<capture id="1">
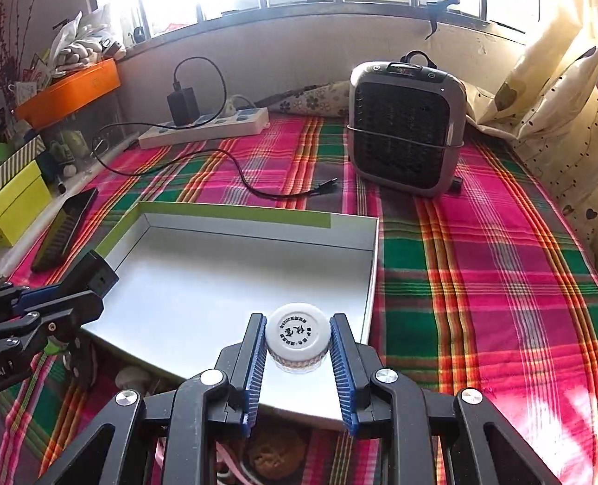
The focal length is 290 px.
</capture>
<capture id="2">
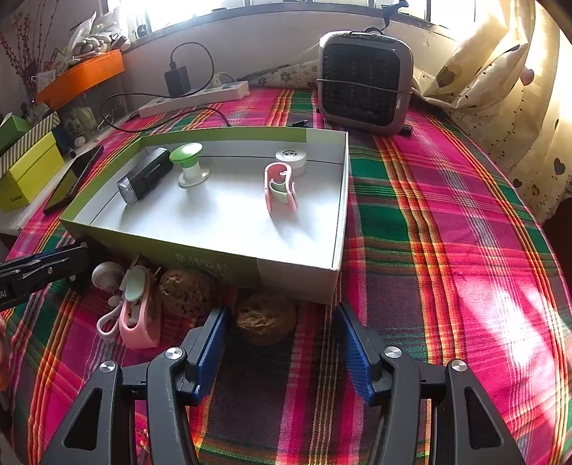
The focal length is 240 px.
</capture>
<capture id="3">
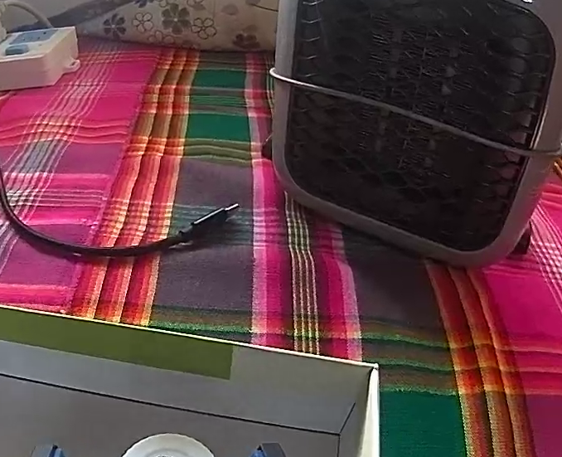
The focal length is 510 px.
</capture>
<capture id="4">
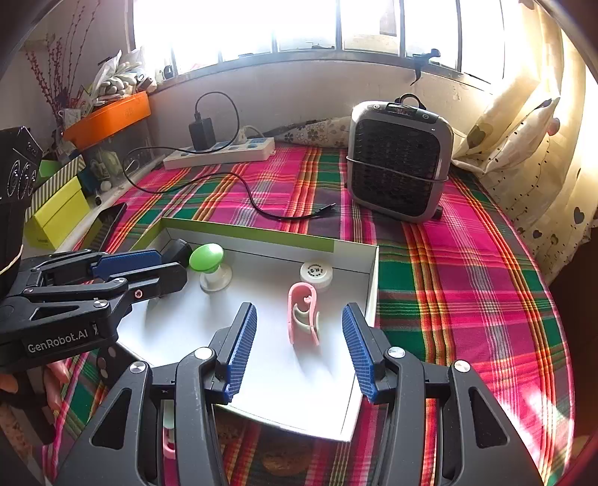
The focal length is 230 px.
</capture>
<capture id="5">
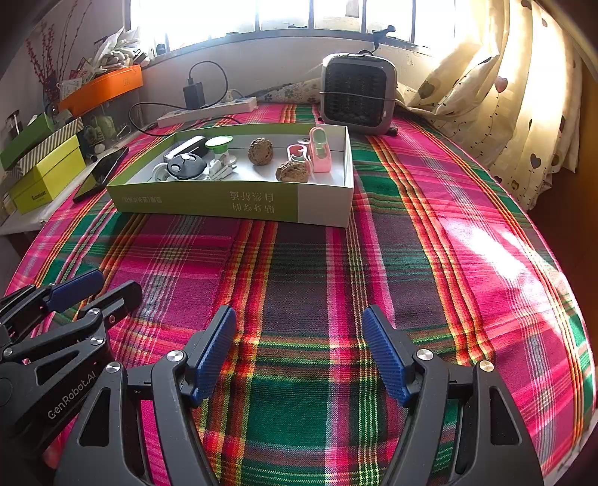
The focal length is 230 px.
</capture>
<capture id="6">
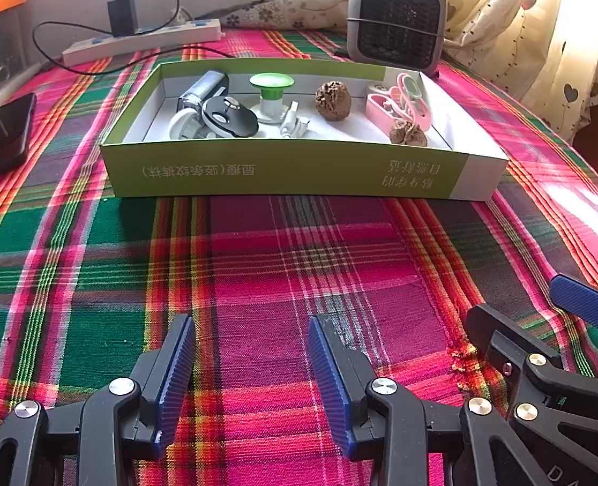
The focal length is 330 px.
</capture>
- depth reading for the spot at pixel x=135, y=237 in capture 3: 207 mm
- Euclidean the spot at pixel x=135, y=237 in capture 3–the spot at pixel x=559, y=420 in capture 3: 186 mm
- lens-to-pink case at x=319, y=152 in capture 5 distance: 212 mm
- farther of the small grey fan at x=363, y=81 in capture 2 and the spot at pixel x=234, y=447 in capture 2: the small grey fan at x=363, y=81 in capture 2
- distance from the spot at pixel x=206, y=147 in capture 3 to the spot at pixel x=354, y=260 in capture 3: 108 mm
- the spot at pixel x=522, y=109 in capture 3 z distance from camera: 163 mm
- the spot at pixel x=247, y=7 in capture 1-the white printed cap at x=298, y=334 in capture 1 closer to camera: the white printed cap at x=298, y=334 in capture 1
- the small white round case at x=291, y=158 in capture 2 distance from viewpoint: 192 mm
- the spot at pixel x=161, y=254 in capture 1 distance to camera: 252 mm
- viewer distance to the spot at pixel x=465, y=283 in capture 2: 127 mm
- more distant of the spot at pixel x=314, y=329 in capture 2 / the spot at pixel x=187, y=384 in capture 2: the spot at pixel x=314, y=329 in capture 2
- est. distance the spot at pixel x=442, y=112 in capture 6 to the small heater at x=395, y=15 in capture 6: 161 mm
